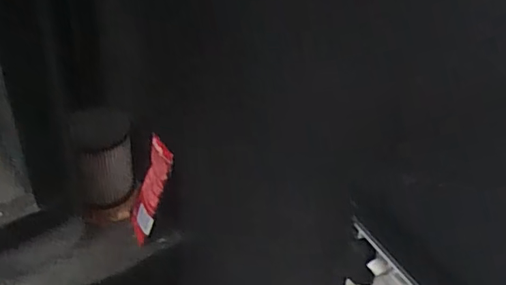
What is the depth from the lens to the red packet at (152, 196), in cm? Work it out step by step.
Opposite edges: (164, 143), (138, 244)
Real size across the view ~ 14.9 cm
Size in the image = sqrt((164 - 138)**2 + (244 - 143)**2) = 104 px
Focal length ~ 530 px
Distance from the camera = focal length * real size / size in the image = 530 * 14.9 / 104 = 75.9 cm
